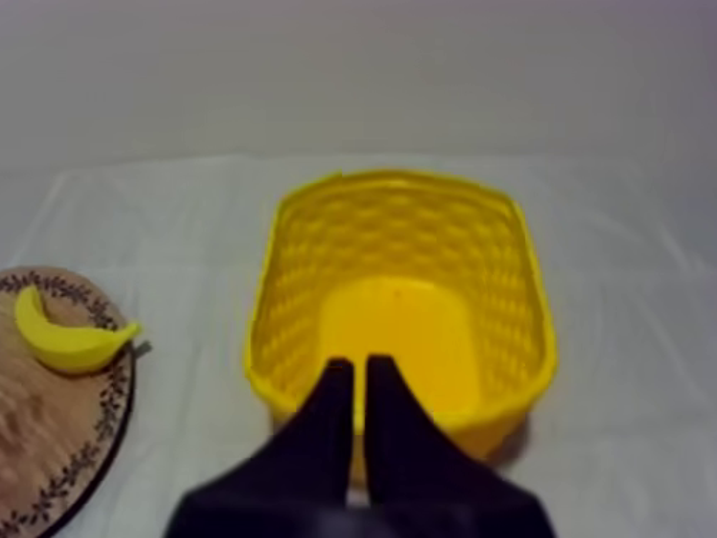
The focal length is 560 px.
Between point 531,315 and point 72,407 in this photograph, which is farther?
point 72,407

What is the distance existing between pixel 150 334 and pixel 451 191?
0.885 ft

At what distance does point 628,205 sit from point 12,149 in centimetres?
75.8

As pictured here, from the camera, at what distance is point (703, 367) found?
16.08 inches

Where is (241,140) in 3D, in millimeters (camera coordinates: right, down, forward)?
(-136, -147, 622)

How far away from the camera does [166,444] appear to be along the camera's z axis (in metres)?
0.37

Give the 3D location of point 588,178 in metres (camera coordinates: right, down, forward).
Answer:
(0.265, -0.106, 0.599)

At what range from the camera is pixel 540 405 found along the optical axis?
15.40 inches

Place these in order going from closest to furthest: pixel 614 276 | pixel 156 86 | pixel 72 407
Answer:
pixel 72 407 < pixel 614 276 < pixel 156 86

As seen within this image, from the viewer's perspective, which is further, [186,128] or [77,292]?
[186,128]

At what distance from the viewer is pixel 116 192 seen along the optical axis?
0.58 metres

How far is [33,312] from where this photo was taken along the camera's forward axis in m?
0.41

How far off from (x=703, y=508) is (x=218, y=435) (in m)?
0.36

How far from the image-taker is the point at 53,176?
61.3 centimetres

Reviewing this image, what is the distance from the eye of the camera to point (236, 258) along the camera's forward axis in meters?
0.51

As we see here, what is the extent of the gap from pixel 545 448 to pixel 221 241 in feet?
1.12

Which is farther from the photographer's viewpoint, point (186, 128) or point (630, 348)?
point (186, 128)

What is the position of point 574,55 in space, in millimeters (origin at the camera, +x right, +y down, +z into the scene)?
(239, -240, 555)

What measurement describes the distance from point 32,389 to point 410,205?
0.34 m

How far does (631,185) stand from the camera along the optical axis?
593 millimetres

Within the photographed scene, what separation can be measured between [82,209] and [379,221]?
345mm

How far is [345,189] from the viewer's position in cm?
41.9

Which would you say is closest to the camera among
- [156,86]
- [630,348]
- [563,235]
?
[630,348]
